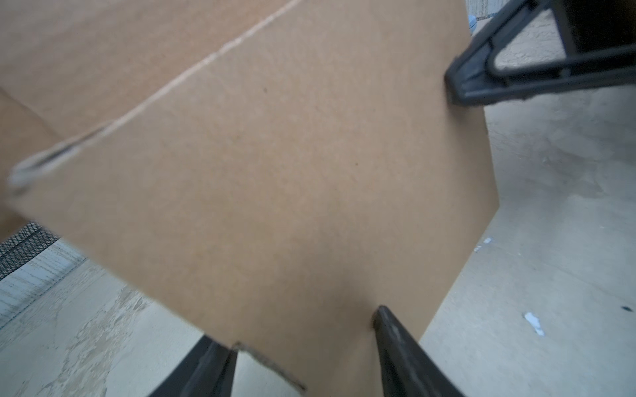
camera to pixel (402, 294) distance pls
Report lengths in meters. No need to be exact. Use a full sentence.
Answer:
Pixel (402, 294) lies at roughly 0.11 m from the camera.
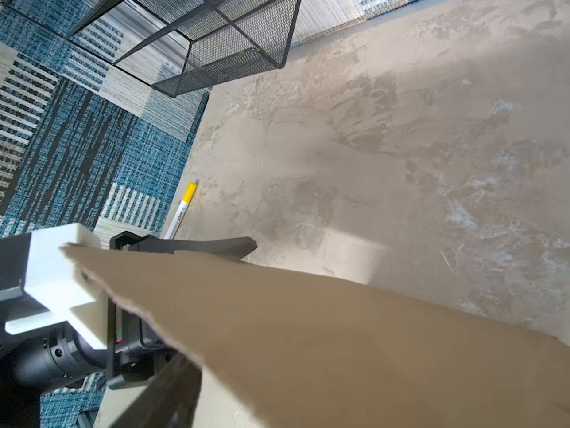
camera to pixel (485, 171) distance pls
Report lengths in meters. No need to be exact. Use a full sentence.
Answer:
Pixel (485, 171) lies at roughly 0.25 m from the camera.
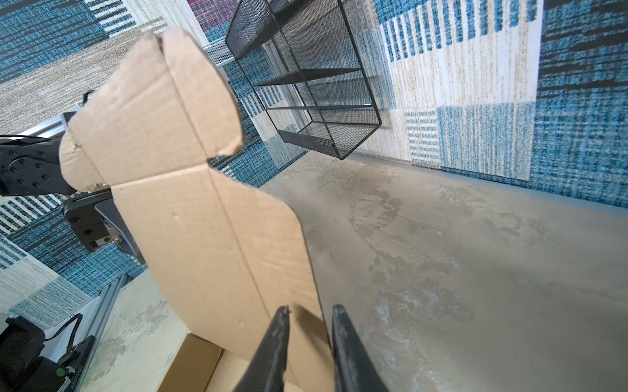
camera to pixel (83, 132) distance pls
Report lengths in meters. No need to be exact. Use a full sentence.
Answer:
Pixel (83, 132) lies at roughly 0.15 m from the camera.
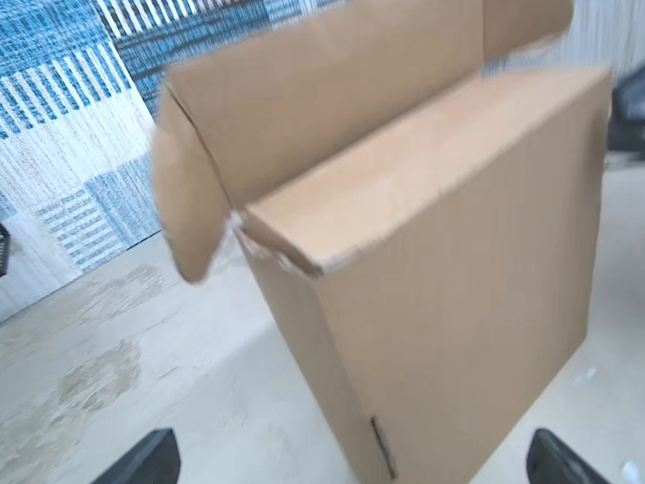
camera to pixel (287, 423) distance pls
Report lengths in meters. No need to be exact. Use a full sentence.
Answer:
Pixel (287, 423) lies at roughly 0.24 m from the camera.
